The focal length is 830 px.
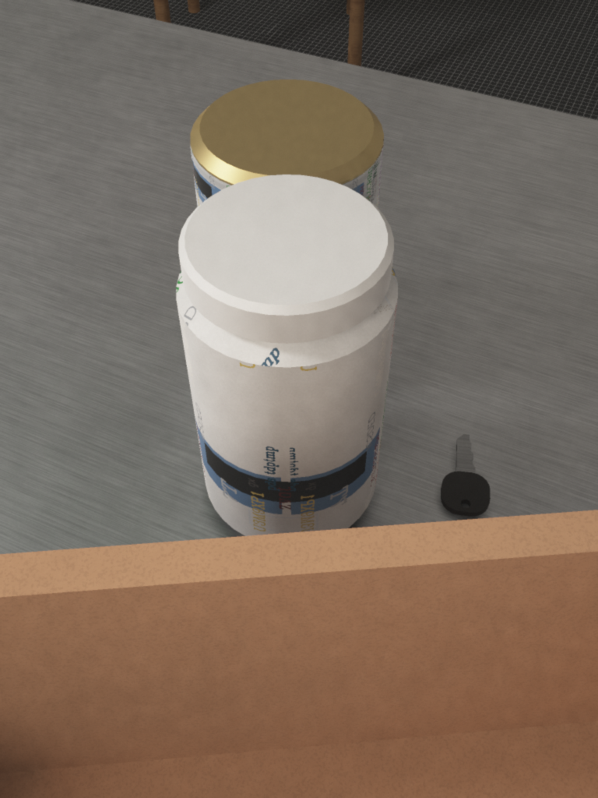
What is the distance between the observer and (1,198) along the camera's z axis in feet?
1.534

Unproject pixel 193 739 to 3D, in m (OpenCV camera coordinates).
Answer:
(-0.033, 0.106, 0.259)

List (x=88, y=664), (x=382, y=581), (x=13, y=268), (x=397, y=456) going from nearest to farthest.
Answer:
(x=382, y=581) → (x=88, y=664) → (x=397, y=456) → (x=13, y=268)

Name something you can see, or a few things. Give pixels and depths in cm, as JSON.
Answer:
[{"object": "jar", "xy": [288, 349], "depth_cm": 23.9}]

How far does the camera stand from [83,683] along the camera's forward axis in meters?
0.219

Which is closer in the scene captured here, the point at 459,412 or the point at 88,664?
the point at 88,664

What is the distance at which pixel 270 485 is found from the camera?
0.287 metres

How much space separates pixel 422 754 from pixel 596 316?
0.757 feet

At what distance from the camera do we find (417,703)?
0.251 meters

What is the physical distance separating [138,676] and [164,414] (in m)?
0.163

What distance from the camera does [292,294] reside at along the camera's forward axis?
0.230 m

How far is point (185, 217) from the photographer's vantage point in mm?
456

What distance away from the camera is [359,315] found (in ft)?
0.783

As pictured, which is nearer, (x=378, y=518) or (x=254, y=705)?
(x=254, y=705)

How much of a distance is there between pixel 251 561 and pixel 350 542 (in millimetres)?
23

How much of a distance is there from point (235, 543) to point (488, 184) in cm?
34.7

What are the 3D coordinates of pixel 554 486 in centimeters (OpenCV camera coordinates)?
(10.4, 3.6, 34.2)

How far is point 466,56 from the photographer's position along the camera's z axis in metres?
1.863
